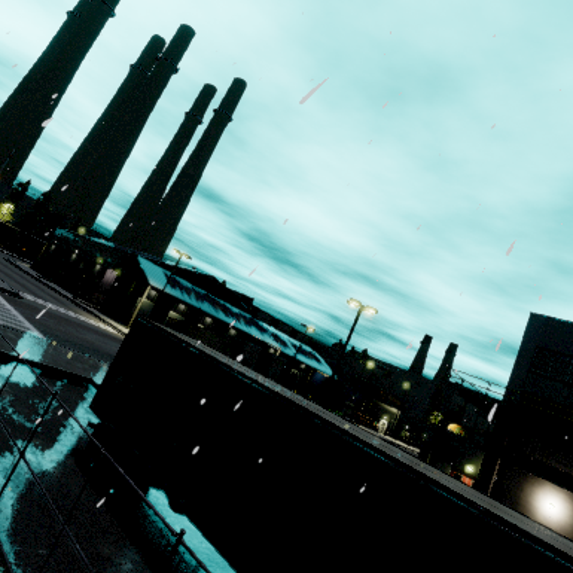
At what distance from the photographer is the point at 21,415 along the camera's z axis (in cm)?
1428

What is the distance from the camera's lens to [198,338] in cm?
5748

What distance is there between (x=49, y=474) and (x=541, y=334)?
33388mm

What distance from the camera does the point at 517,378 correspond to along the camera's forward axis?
34790 mm

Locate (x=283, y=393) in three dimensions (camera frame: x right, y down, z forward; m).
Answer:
(-0.07, 2.18, 10.37)

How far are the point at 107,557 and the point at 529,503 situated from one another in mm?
30405

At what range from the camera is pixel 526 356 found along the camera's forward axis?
115ft

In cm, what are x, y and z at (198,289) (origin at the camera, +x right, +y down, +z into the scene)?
(-1199, 0, 6499)

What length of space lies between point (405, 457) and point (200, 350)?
526cm

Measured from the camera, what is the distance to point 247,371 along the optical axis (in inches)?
486

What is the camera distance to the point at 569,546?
7058mm

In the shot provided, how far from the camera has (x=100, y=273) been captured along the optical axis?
62092mm

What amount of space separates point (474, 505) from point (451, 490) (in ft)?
1.10

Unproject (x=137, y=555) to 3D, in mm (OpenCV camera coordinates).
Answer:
(-2970, 5258, 10091)

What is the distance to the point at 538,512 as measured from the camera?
104ft

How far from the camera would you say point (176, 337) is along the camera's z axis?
12.6 m
